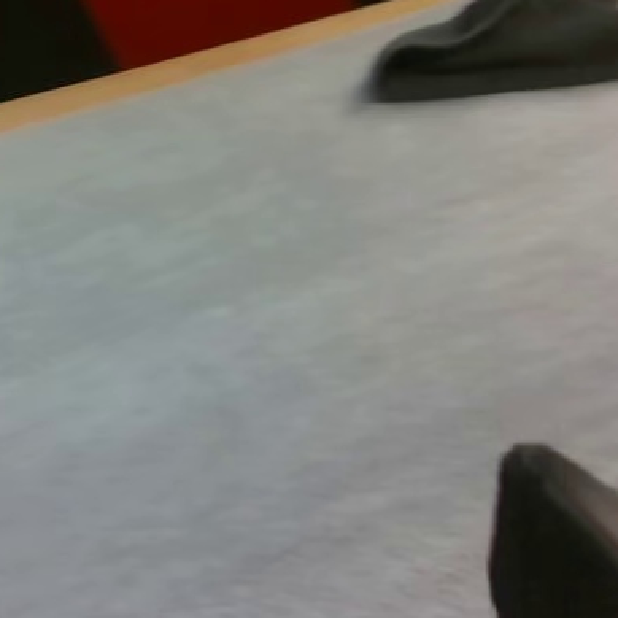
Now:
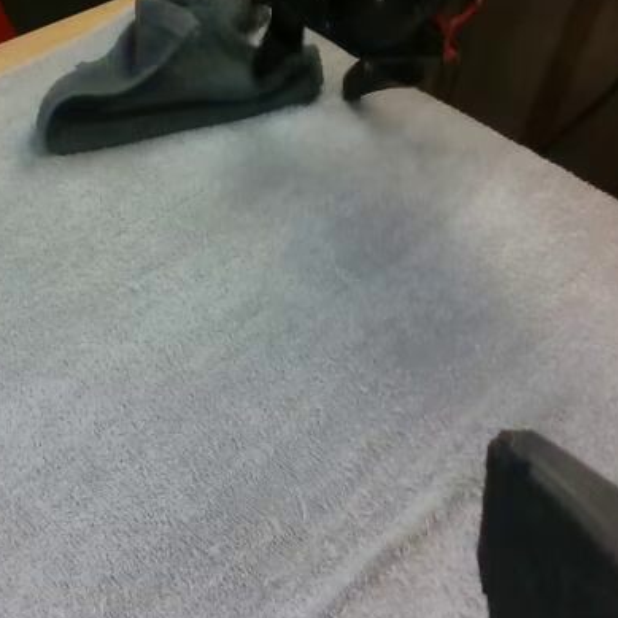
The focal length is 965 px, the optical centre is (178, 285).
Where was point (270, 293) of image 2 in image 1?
[580, 237]
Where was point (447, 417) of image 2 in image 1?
out of view
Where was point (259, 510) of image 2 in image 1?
[533, 416]
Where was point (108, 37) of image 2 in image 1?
[452, 9]
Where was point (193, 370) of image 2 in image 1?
[485, 291]
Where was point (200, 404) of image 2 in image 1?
[488, 319]
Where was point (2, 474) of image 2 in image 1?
[290, 344]
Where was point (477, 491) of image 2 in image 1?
out of view
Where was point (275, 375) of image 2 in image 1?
[571, 307]
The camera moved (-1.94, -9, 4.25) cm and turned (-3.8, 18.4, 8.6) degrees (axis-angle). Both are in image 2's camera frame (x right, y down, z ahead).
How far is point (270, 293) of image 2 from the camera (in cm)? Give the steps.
Match in image 1: (580, 237)
Lens distortion: small
Corrected for the turn = (580, 237) rotated by (3.8, -18.4, -8.6) degrees = (236, 145)
Parallax in y = 145 - 293 = -148 px
Pixels from centre = 145 - 285 = -140 px
Depth = (focal length · move down - pixels from centre · move ahead) / parallax = (965 · (-9) - (-140) · 4.25) / (-148) = (-8685 - (-595)) / (-148) = -8090 / (-148) = 54.7 cm
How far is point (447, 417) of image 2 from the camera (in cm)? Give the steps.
Match in image 1: out of view, so can't triangulate
Estimated depth ≈ 49.8 cm
